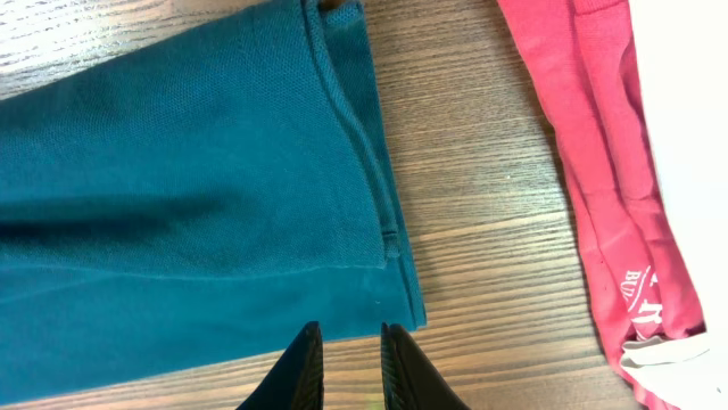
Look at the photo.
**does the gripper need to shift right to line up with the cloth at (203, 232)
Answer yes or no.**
No

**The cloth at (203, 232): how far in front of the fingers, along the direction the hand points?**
Approximately 3.2 inches

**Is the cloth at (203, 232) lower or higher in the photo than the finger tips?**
Higher

